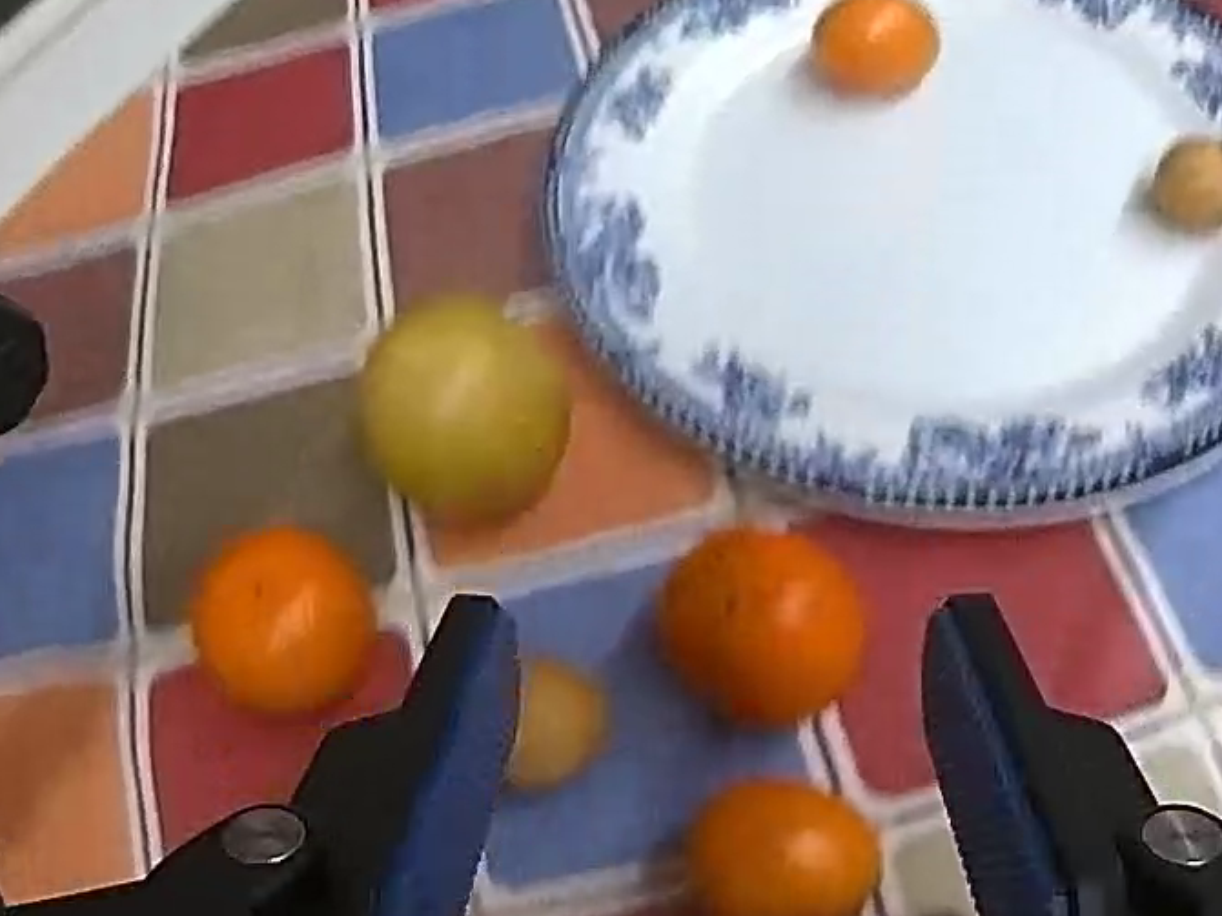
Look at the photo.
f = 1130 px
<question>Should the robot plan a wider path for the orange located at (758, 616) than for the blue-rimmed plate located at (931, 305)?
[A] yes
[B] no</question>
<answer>[B] no</answer>
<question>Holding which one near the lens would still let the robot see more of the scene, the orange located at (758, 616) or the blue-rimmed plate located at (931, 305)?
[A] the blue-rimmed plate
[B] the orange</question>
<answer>[B] the orange</answer>
